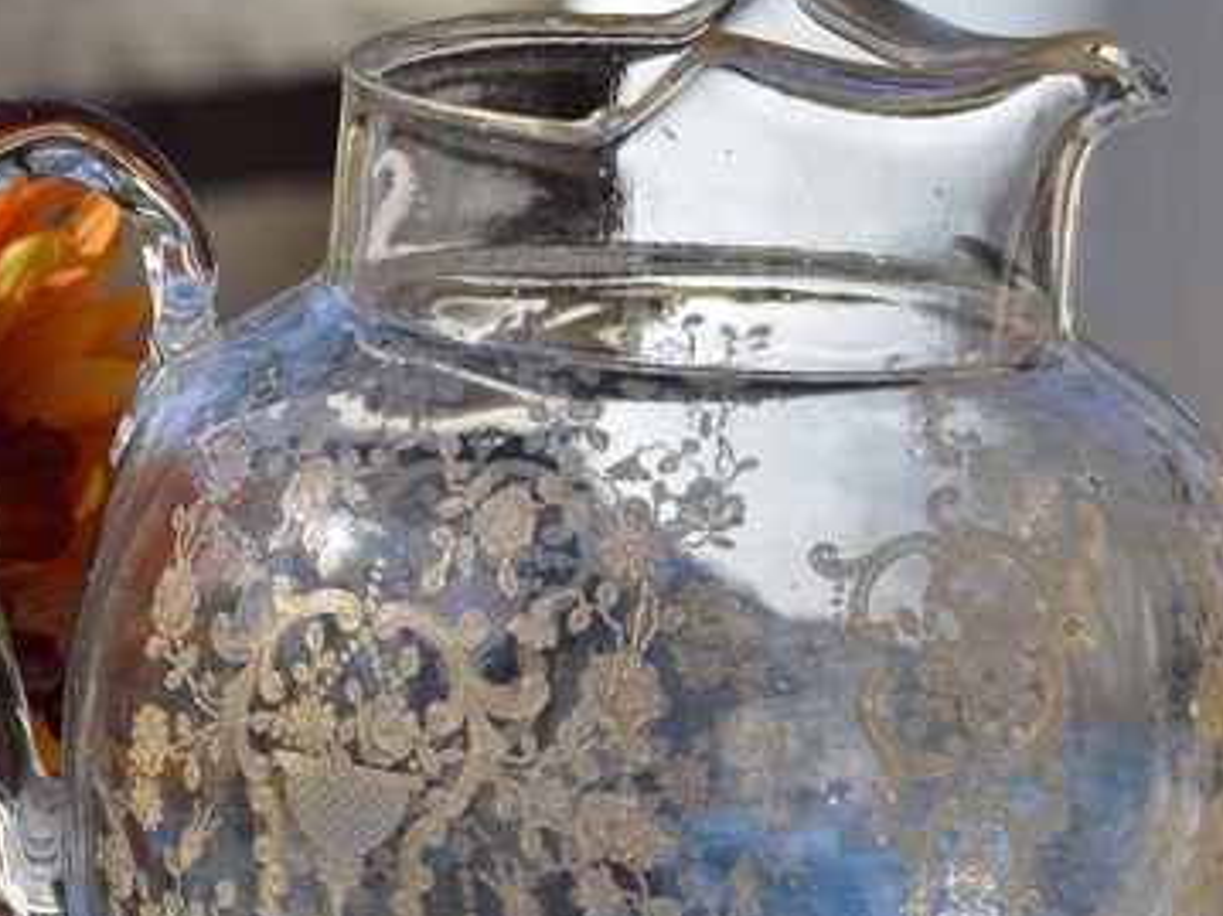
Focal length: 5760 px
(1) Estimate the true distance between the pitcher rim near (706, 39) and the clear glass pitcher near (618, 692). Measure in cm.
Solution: roughly 9.9 centimetres
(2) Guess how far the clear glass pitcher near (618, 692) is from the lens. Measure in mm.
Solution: roughly 769 millimetres
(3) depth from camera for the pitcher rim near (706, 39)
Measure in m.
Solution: roughly 0.802 metres
